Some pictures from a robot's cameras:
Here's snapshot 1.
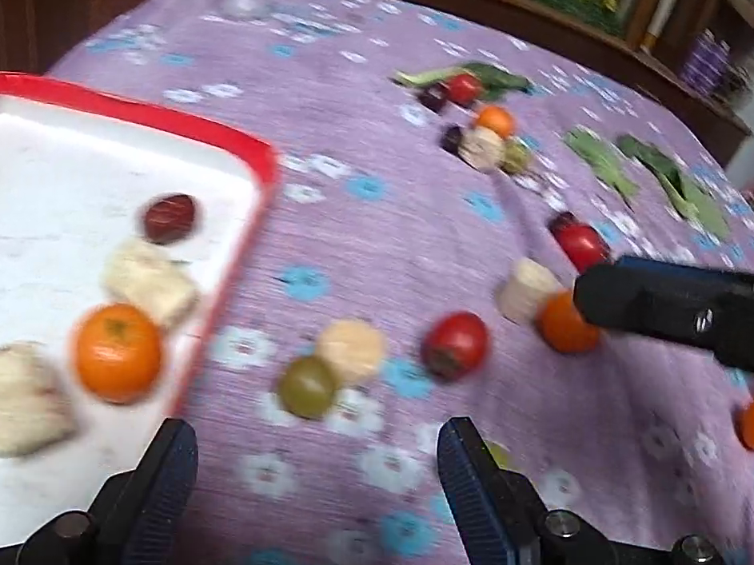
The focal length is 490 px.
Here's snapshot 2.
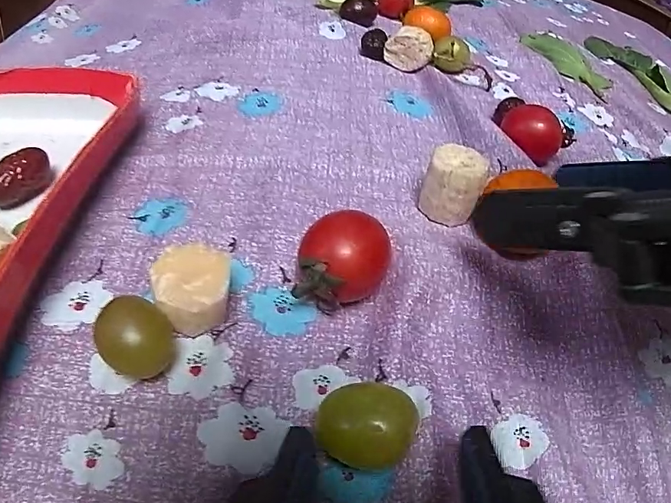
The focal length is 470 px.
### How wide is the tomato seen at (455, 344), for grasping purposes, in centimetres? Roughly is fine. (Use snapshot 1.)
About 3 centimetres

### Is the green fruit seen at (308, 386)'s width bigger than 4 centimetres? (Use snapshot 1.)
No

